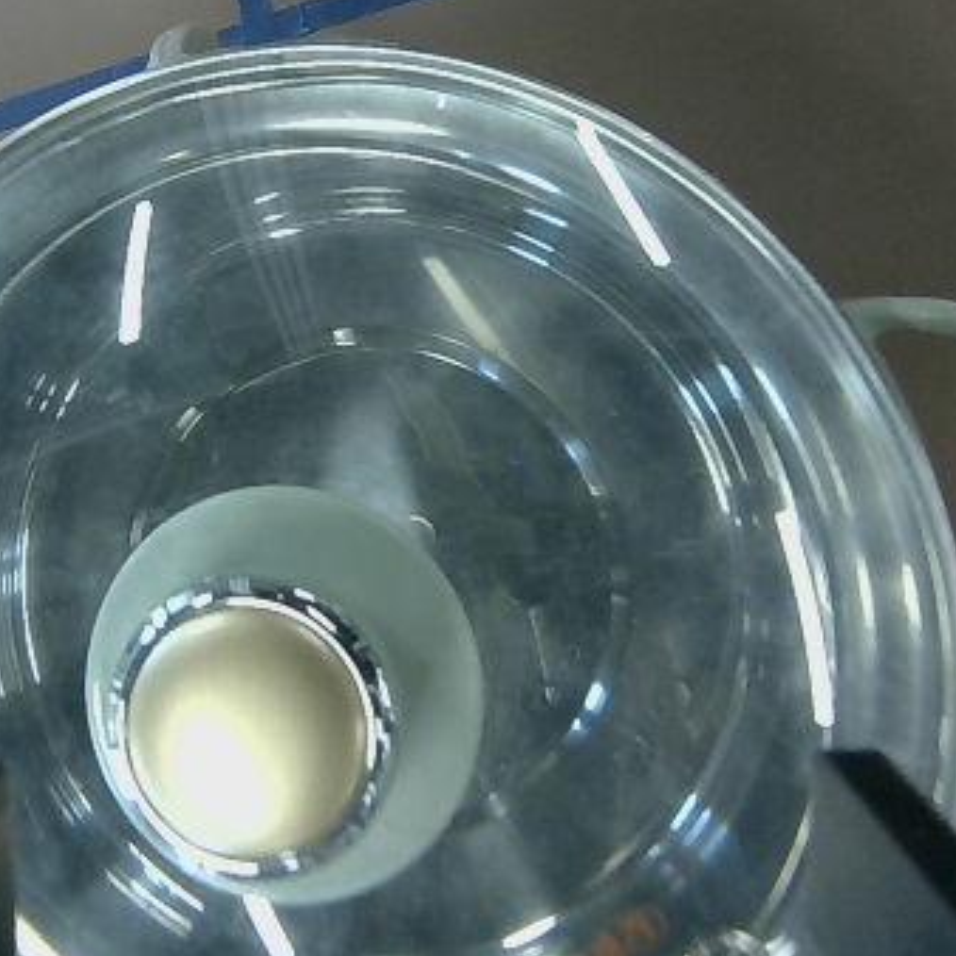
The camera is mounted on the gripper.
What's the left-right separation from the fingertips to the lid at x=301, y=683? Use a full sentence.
Measured left/right from the fingertips, the lid sits 1.3 centimetres left.
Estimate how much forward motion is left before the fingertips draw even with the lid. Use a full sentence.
Depth-wise, along the approach, the lid lies in front of the fingers by 4.3 centimetres.
